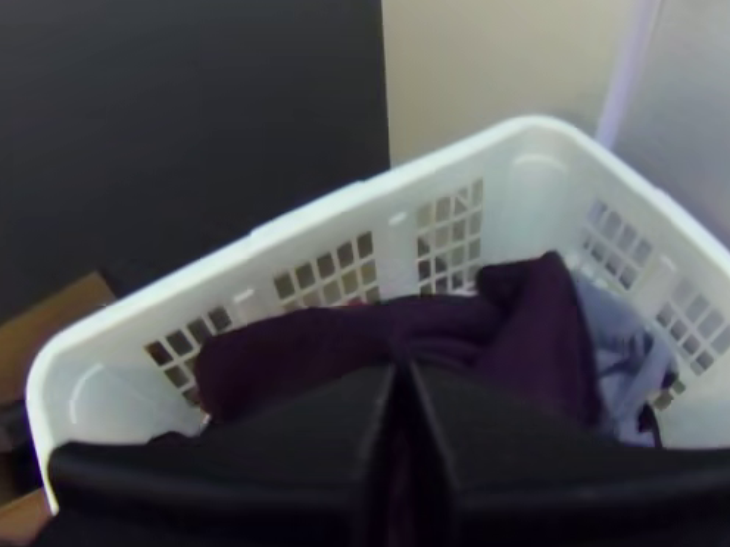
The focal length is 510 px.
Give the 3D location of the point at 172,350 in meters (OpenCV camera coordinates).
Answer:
(-0.169, 0.069, 0.421)

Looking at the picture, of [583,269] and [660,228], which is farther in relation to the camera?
[583,269]

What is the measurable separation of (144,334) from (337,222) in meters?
0.189

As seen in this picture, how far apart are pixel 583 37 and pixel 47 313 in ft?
3.820

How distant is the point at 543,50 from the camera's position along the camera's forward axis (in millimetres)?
622

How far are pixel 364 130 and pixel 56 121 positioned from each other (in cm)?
68.6

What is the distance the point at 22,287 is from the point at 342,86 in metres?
0.819

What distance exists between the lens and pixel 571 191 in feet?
1.609

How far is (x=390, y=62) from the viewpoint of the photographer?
101.2 centimetres

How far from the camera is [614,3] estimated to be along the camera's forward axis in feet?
1.563

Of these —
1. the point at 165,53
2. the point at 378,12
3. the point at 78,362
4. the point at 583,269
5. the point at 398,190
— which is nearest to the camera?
the point at 78,362

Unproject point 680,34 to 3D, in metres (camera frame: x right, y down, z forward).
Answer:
(0.352, -0.266, 0.443)

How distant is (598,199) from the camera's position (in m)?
0.466

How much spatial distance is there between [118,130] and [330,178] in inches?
21.19

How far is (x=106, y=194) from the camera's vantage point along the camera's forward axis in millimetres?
893

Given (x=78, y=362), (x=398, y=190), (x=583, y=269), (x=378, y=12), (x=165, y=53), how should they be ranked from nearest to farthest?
1. (x=78, y=362)
2. (x=398, y=190)
3. (x=583, y=269)
4. (x=165, y=53)
5. (x=378, y=12)

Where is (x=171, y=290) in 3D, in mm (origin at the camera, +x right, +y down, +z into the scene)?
(-154, 15, 385)

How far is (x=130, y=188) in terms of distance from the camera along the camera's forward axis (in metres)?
0.916

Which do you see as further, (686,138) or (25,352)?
(25,352)

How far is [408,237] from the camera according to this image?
48.9 cm

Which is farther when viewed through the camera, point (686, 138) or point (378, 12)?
point (378, 12)

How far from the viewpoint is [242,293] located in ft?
1.385

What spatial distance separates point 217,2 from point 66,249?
22.52 inches
